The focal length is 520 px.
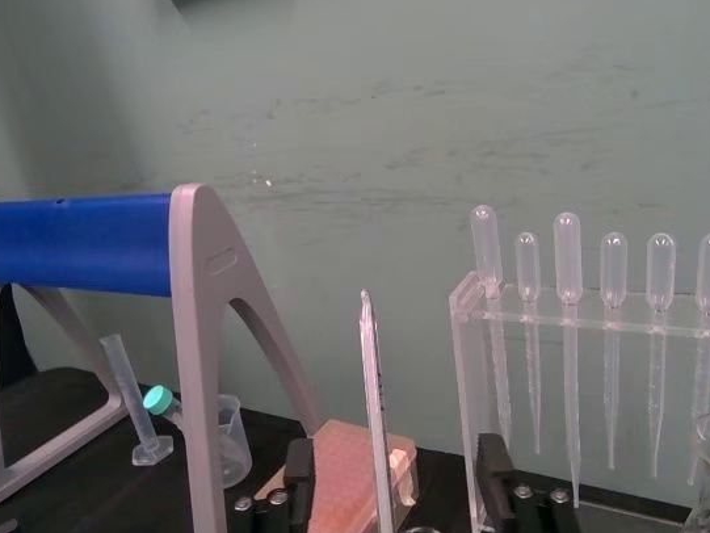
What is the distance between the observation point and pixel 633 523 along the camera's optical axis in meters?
0.343

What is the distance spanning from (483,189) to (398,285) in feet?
0.612

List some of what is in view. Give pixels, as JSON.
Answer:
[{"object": "thermometer", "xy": [374, 426]}]

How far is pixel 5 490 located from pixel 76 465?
2.38 inches

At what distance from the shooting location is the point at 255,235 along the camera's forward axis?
837 mm

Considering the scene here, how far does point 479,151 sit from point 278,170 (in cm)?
30.4

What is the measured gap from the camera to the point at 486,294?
322 mm

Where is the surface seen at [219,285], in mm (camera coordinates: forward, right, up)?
(344, -89, -13)

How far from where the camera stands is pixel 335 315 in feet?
2.657

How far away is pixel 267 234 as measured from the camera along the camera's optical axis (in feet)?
2.697

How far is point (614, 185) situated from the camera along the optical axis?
0.539 m

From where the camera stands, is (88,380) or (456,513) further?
(88,380)

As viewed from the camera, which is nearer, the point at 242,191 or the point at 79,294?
the point at 242,191

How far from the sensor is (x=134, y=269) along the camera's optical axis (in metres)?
0.359

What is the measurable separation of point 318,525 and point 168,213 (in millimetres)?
226

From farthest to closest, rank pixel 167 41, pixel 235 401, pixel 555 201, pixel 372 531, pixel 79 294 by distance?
pixel 79 294 → pixel 167 41 → pixel 555 201 → pixel 235 401 → pixel 372 531

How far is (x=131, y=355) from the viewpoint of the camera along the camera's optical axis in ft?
3.768

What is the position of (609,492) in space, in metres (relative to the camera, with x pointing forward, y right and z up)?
(0.371, 0.187, -0.167)
